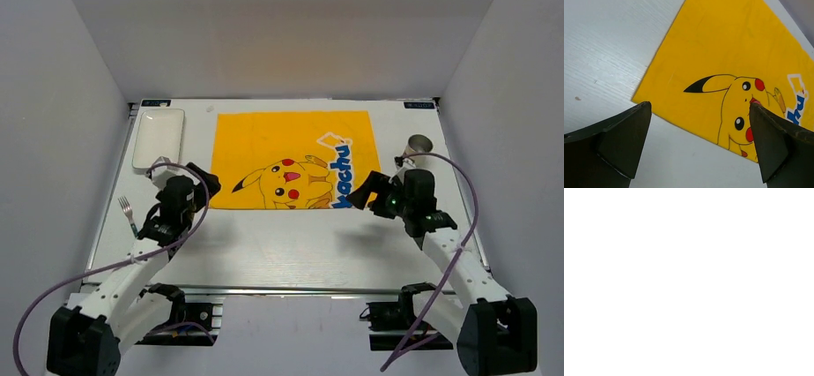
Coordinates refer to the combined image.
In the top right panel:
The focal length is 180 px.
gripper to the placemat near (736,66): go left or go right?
Right
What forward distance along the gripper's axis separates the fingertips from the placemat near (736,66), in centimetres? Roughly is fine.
Around 20 cm
